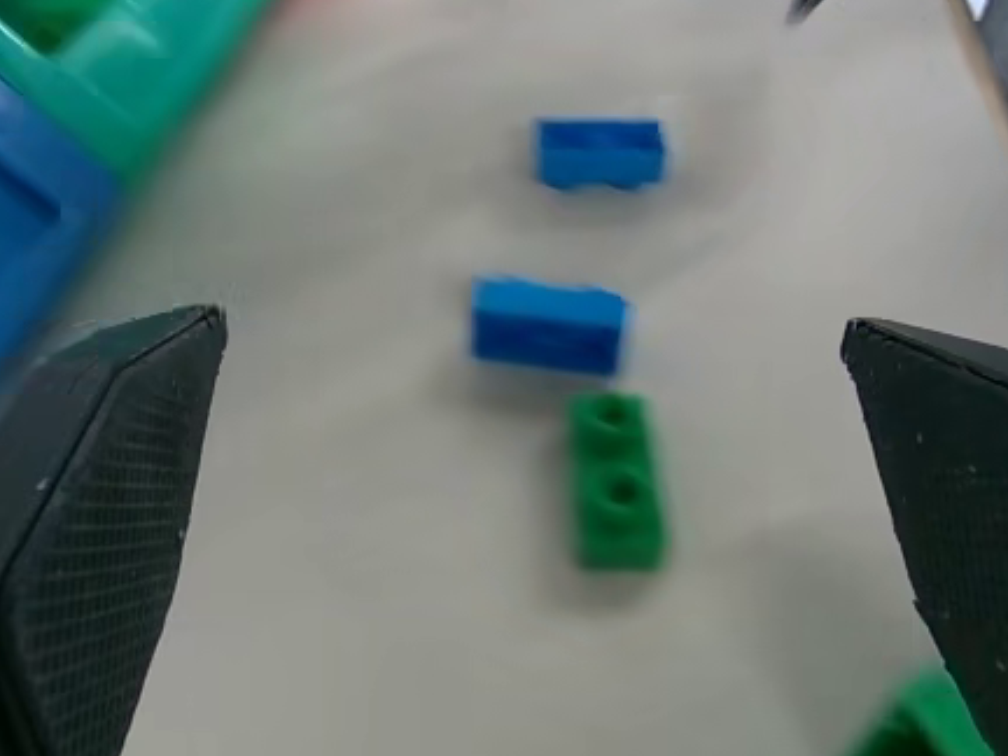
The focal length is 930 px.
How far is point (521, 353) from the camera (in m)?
0.195
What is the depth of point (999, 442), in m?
0.074
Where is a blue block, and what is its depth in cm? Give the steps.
Pixel: (526, 323)
Edge pixels: (474, 315), (622, 336)
Size in the image = sqrt((622 - 474)**2 + (336 - 315)**2) = 149 px
Real size ~ 3.1 cm
Depth = focal length * real size / size in the image = 930 * 3.1 / 149 = 19.3 cm
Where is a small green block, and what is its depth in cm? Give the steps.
Pixel: (619, 498)
Edge pixels: (575, 484), (657, 480)
Size in the image = sqrt((657 - 575)**2 + (484 - 480)**2) = 82 px
Real size ~ 1.5 cm
Depth = focal length * real size / size in the image = 930 * 1.5 / 82 = 17.0 cm
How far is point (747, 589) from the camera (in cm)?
15.6
